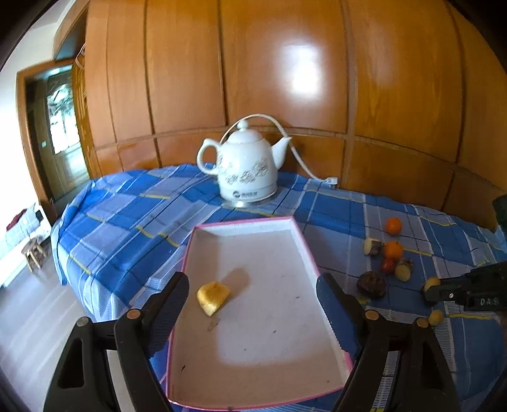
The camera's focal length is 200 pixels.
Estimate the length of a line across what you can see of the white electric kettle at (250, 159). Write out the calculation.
Actual size ≈ 19.6 cm
Endpoints: (217, 178), (290, 138)
Size in pixels = sqrt((290 - 217)^2 + (178 - 138)^2) = 83 px
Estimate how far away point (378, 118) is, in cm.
38.3
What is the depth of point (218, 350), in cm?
18.7
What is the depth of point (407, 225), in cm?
36.1
